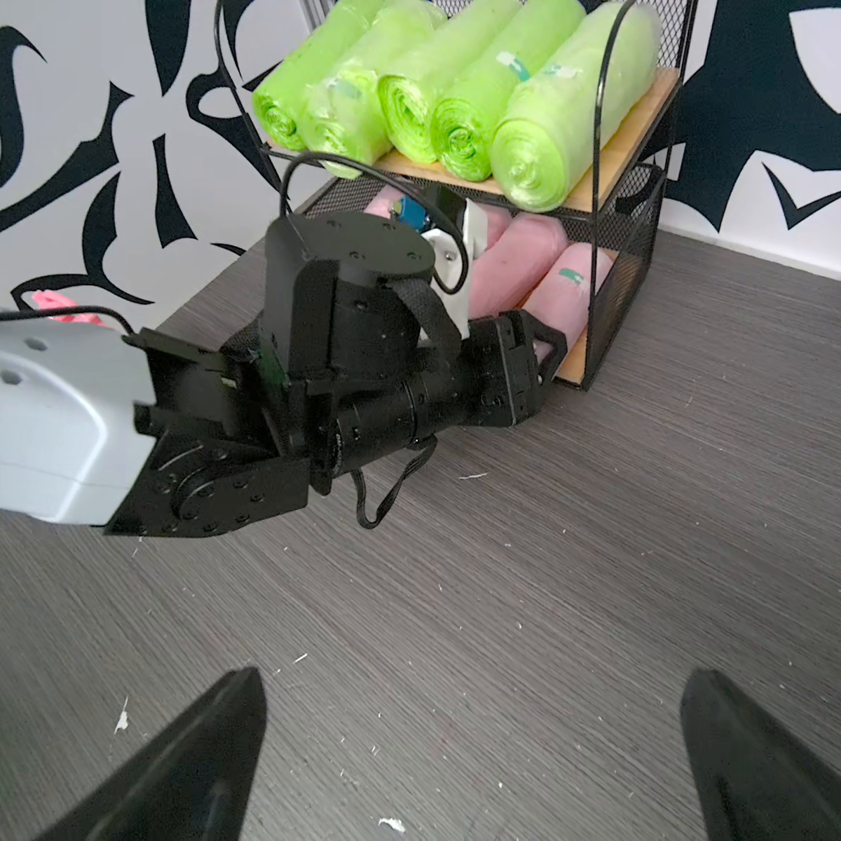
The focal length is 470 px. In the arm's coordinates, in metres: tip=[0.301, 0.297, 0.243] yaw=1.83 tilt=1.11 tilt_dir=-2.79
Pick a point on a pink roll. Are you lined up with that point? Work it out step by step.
Pink roll: at (513, 264)
Where the gripper would land if lowered vertically: (551, 762)
Error right in the image ≈ -0.002 m
Error up in the image ≈ 0.339 m
Image right, in the arm's axes = (cos(yaw), sin(yaw)) = (cos(1.83), sin(1.83)) = (-0.256, 0.967)
Image up, in the arm's axes = (-sin(yaw), cos(yaw)) = (-0.967, -0.256)
Move = error right × image right + error up × image up = -0.002 × (-0.256, 0.967) + 0.339 × (-0.967, -0.256) = (-0.327, -0.089) m
New position = tip + move = (0.301, 0.297) + (-0.327, -0.089) = (-0.026, 0.208) m
Length of the move = √((-0.327)² + (-0.089)²) = 0.339 m
Lined up (within 0.02 m)? 0.339 ≥ 0.02, so no
